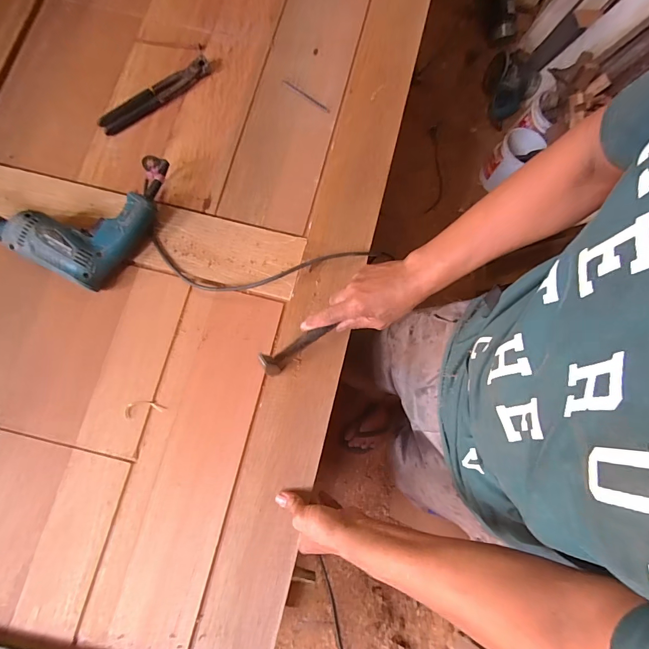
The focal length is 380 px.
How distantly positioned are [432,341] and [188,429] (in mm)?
407

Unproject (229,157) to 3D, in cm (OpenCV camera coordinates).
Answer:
(-16.7, -29.2, 67.6)

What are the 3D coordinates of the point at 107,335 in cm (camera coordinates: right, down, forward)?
(-34.1, 1.8, 59.1)

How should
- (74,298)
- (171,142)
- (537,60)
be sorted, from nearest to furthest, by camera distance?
(74,298) → (171,142) → (537,60)

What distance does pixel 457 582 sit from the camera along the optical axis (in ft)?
1.185

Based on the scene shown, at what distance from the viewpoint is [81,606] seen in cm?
50.5

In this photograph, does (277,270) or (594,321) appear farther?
(277,270)

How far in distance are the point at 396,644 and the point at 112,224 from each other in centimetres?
140.6

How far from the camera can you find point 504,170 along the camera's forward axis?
1537 mm

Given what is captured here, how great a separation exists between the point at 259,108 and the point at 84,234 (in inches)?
14.69

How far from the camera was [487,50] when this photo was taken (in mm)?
1783

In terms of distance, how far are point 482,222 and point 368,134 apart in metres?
0.333

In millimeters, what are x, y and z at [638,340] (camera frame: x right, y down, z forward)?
(183, 10, 221)

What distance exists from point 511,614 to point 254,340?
1.495 ft

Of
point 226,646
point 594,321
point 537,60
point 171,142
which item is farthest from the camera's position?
point 537,60

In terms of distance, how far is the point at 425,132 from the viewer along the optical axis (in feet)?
5.436

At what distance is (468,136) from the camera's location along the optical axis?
5.532 feet

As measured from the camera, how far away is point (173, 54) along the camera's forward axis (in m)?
0.723

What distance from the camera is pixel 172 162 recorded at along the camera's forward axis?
665mm

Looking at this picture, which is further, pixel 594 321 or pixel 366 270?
pixel 366 270

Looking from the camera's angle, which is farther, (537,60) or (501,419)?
(537,60)

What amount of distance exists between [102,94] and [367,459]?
48.05 inches

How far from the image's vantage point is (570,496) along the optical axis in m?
0.257
